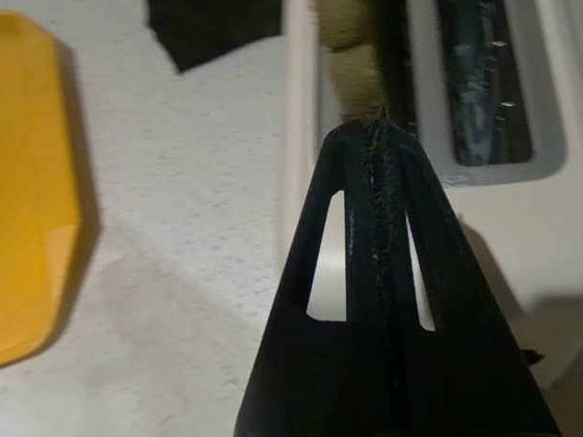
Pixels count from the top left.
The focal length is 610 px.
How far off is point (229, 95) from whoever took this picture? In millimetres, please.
Point (229, 95) sits about 461 mm away.
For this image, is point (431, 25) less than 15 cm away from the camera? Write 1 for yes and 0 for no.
0
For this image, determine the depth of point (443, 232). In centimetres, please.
Maybe 9.7 cm.
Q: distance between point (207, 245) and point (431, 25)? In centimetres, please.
Around 21.7 cm.
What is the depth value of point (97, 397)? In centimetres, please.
Its depth is about 38.2 cm.
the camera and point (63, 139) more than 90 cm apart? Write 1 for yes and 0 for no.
0
